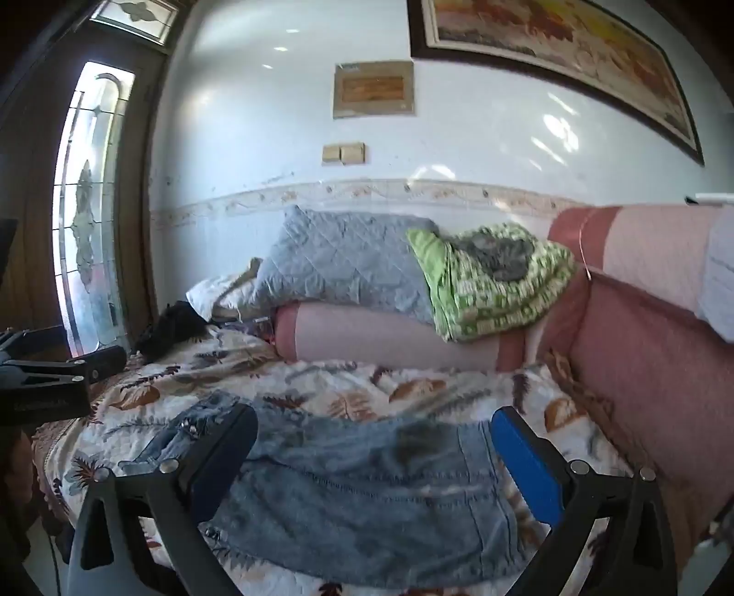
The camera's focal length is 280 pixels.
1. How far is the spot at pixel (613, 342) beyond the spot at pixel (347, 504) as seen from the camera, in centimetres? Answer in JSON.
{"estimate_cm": 19.0}
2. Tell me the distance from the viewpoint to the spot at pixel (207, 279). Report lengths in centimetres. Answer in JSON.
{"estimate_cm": 117.3}
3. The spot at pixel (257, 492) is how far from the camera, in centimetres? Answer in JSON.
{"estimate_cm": 36.8}
